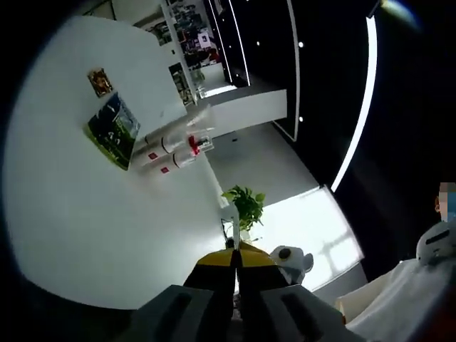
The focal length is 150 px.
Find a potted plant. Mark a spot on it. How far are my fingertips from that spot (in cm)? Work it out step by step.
Where the fingertips would meet: pixel (232, 238), depth ≈ 12.4 cm
Potted plant: pixel (249, 204), depth ≈ 114.9 cm
Ahead = object depth - fingertip depth = 114.9 - 12.4 = 102.5 cm
Right of the fingertips ≈ 11.6 cm
Down from the fingertips ≈ 13.7 cm
Distance = √(ahead² + right² + down²) = √(102.5² + 11.6² + 13.7²) = 104.1 cm
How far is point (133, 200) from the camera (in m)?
0.225
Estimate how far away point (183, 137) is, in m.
0.262
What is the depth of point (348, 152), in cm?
162.1
